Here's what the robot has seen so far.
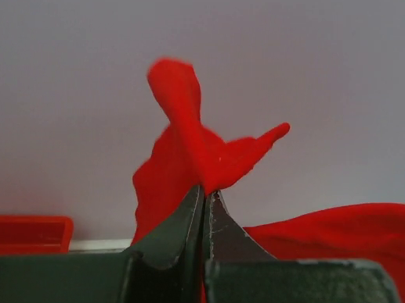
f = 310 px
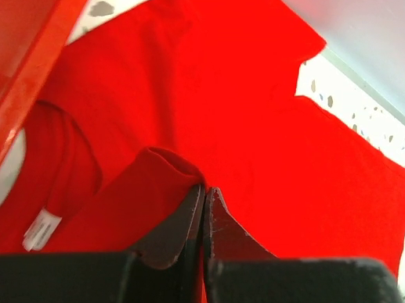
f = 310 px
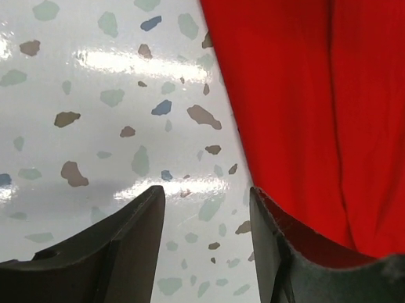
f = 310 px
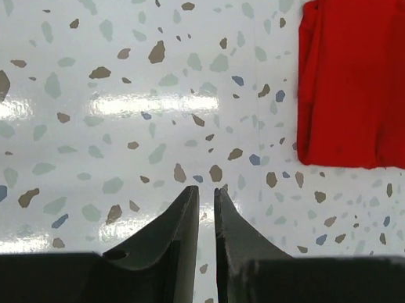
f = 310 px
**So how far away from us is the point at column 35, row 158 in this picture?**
10.8 inches

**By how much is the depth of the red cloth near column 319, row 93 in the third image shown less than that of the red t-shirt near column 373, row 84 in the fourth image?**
4.6 inches

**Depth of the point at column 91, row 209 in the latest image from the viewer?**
11.5 inches

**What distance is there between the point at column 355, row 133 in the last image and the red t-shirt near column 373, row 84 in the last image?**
2.9 inches

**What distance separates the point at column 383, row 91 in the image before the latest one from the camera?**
12.0 inches

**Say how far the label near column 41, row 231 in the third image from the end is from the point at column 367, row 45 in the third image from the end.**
17.7 inches

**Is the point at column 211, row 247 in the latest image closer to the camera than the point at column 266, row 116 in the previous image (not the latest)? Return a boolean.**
false

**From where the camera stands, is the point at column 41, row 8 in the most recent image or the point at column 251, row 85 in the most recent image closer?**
the point at column 41, row 8 in the most recent image

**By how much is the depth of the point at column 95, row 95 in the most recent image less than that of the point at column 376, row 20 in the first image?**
3.2 inches

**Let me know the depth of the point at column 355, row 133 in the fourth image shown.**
14.9 inches

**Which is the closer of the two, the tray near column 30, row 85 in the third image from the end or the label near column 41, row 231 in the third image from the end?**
the tray

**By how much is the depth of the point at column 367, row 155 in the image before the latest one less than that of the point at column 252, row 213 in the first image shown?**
14.5 inches

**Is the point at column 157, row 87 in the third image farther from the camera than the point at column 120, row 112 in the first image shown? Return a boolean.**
false

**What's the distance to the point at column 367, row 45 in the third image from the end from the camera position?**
16.4 inches

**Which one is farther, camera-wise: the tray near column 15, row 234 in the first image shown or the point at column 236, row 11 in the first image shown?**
the tray near column 15, row 234 in the first image shown

